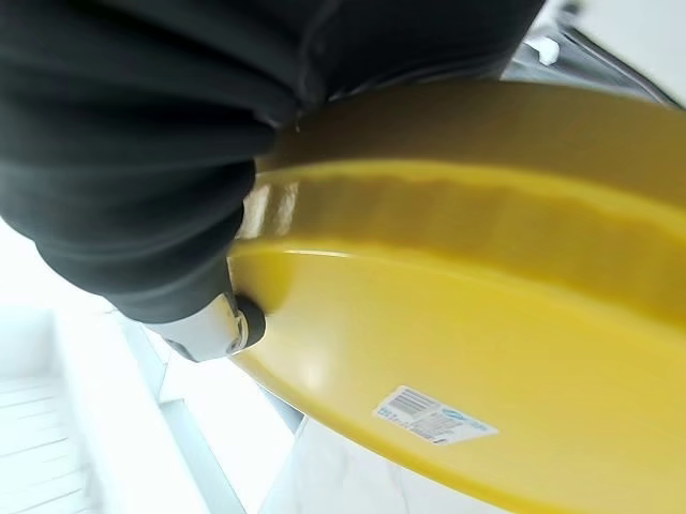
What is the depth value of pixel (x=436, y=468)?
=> roughly 20.3cm
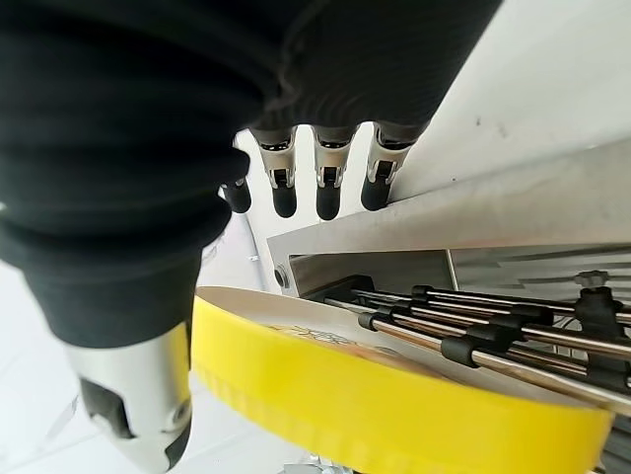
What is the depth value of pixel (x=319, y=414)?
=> roughly 9.5cm
